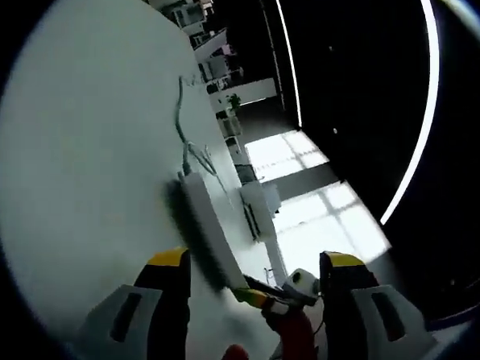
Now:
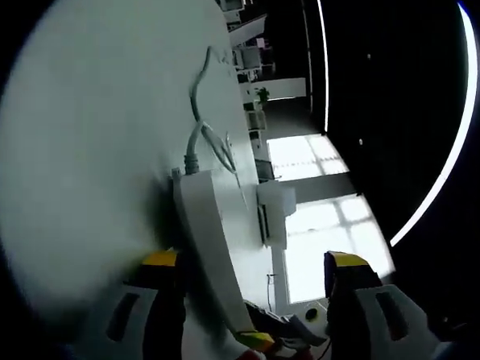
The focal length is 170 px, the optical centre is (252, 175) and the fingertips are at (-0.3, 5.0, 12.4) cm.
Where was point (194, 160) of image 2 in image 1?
[188, 166]
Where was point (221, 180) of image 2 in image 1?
[209, 182]
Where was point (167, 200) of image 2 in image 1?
[176, 197]
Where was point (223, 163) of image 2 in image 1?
[207, 169]
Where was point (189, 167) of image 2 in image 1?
[186, 170]
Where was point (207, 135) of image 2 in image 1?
[191, 150]
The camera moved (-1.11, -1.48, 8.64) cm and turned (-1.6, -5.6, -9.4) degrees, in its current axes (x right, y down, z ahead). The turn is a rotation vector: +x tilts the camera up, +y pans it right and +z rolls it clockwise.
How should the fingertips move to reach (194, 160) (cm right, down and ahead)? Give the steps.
In image 1: (188, 166)
Lens distortion: too large to triangulate
Depth ~ 13.4 cm
Right of the camera ~ -4.8 cm
Down from the camera ~ -1.2 cm
From the fingertips = (right, down, depth) - fingertips = (-4.8, -1.2, 13.4) - (-0.3, 5.0, 12.4) = (-4.5, -6.2, 1.0) cm
Between the fingers? no
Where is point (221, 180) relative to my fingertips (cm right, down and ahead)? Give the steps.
In image 1: (209, 182)
Lens distortion: small
Corrected for the turn = (209, 182) rotated by (1.6, 5.6, 9.4) degrees = (226, 172)
Shift in y = 172 - 180 = -8 px, too small to triangulate
Depth ~ 30.7 cm
Right of the camera ~ -5.8 cm
Down from the camera ~ 0.8 cm
From the fingertips = (right, down, depth) - fingertips = (-5.8, 0.8, 30.7) - (-0.3, 5.0, 12.4) = (-5.5, -4.2, 18.3) cm
Between the fingers? no
